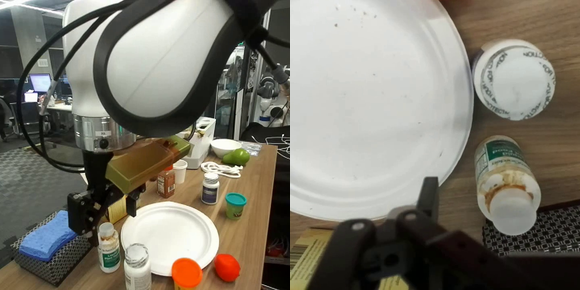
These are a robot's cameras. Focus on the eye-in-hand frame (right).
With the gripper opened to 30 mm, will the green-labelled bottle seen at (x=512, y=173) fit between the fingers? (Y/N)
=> N
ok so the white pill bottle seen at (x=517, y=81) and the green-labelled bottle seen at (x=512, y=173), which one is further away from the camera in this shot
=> The green-labelled bottle
